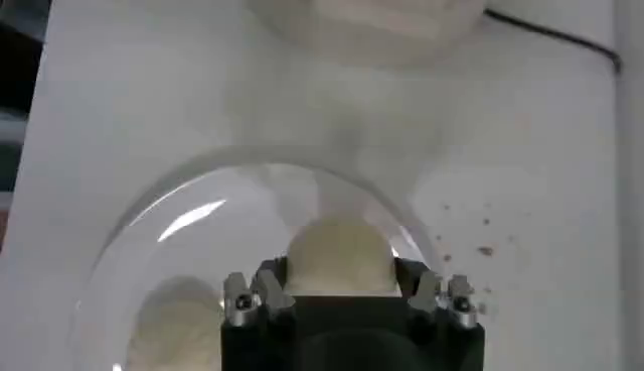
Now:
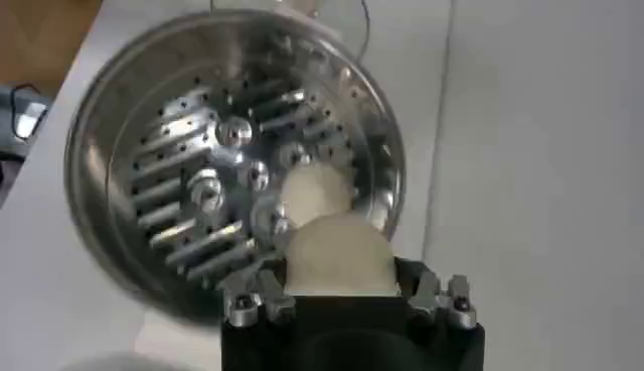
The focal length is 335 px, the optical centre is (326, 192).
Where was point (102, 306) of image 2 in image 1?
[209, 92]
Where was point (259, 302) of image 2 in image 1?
on the gripper
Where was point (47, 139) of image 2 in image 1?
out of view
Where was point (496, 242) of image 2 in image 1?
out of view
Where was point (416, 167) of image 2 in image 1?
out of view
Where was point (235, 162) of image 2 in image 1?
out of view
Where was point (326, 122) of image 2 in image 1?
out of view
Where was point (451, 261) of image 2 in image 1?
out of view
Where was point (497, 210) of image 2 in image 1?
out of view
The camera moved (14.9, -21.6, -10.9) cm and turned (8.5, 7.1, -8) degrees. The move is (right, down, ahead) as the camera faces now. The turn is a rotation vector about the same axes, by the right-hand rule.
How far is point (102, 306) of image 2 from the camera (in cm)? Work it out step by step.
In image 1: (209, 92)
Lens distortion: small
Corrected for the turn = (209, 92) rotated by (-8.5, -7.1, 8) degrees = (178, 122)
Disparity in y = 122 - 306 = -184 px
Pixels from centre = 122 - 192 = -70 px
Depth = (focal length * move down - pixels from centre * move ahead) / disparity = (335 * (-21.6) - (-70) * (-10.9)) / (-184) = (-7236 - 763) / (-184) = -7999 / (-184) = 43.5 cm
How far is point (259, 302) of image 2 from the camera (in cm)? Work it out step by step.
In image 1: it moves with the camera, so can't triangulate
Estimated depth: about 12.9 cm
